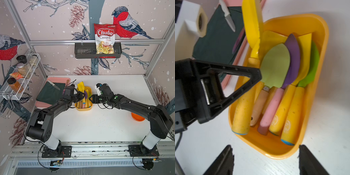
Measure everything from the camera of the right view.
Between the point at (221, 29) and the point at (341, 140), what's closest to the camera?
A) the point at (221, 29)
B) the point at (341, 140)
B
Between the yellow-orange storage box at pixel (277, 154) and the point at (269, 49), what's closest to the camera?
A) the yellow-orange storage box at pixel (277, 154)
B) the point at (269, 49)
A
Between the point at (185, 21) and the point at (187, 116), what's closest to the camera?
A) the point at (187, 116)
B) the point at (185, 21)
A
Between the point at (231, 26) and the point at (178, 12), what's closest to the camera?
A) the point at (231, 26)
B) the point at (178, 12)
B
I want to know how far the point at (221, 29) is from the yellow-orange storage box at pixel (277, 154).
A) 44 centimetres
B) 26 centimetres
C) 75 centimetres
A
